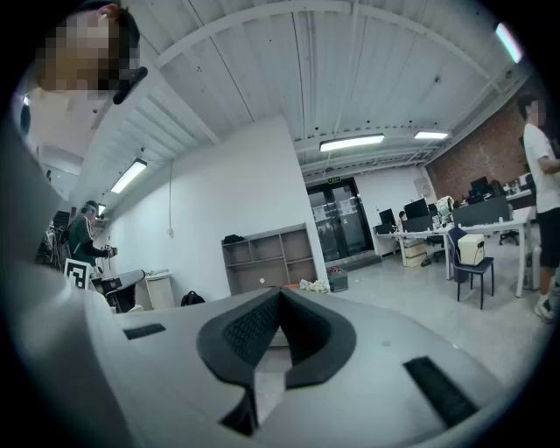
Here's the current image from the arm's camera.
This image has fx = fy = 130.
Range to the point at (231, 164)? Tell me briefly. -> The depth is 1.57 metres.
checking depth order, the point at (200, 171) or the point at (375, 282) nearer the camera? Tell me briefly. -> Pretty sure it's the point at (200, 171).
which of the point at (188, 208) and the point at (364, 166) does the camera see from farther away
Tell me briefly. -> The point at (364, 166) is more distant.
Which is at a greater distance from the camera, the point at (265, 97) or the point at (230, 139)? Tell me briefly. -> Looks like the point at (230, 139).
For the log: distance between the point at (230, 139) and the point at (231, 164)? Tell me briefly. -> That's roughly 0.45 metres.
Tell me the distance between the point at (200, 171) and the point at (188, 208). Tell me briefly. -> Around 0.55 metres, point to point.
